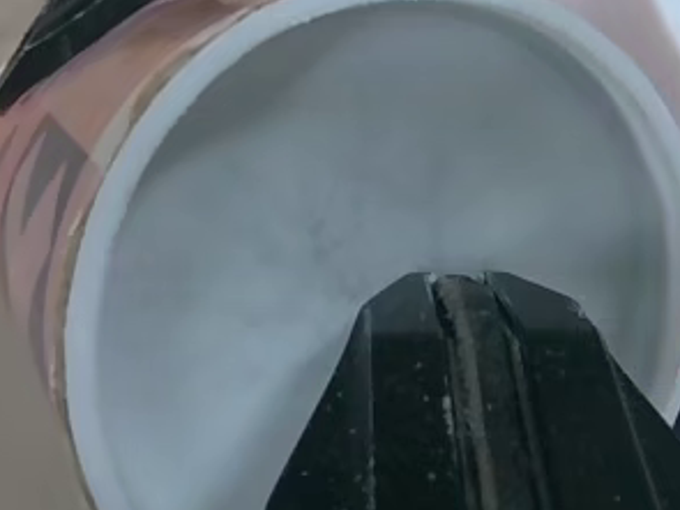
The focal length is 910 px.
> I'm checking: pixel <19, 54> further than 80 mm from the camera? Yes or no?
Yes
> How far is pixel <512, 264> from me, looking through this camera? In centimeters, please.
Around 11.1 cm
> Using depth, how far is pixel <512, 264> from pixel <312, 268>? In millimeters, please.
Around 25 mm
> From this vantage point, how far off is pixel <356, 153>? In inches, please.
Around 4.2 in
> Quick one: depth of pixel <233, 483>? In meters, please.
Around 0.103 m
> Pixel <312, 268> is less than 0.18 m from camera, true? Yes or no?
Yes
